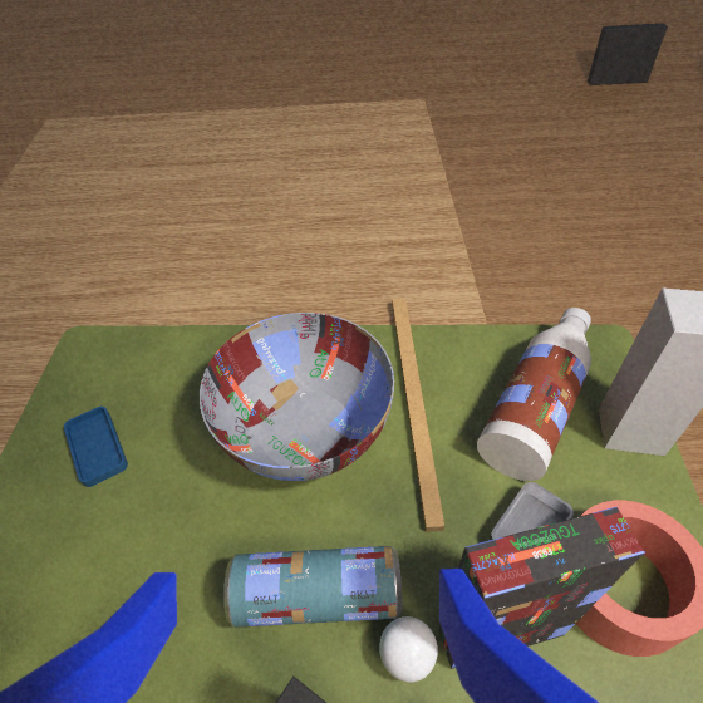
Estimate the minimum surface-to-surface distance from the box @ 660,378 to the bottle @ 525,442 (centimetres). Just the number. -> 2.3
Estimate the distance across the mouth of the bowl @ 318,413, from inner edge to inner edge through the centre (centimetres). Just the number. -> 17.4
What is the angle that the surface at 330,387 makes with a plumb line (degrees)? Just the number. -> 45
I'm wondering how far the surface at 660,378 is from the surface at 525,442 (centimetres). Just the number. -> 12.0
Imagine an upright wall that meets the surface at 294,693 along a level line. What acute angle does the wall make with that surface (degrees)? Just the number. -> 90
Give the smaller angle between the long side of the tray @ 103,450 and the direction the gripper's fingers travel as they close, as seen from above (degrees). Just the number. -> 60
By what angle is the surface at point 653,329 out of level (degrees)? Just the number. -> 90
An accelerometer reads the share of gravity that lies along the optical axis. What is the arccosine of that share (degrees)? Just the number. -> 41
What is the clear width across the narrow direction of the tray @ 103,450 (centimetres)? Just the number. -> 3.9
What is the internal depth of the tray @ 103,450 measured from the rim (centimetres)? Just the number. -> 0.8
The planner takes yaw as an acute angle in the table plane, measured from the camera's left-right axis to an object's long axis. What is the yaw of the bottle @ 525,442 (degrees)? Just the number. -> 58
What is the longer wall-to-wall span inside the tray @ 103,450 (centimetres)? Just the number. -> 7.8
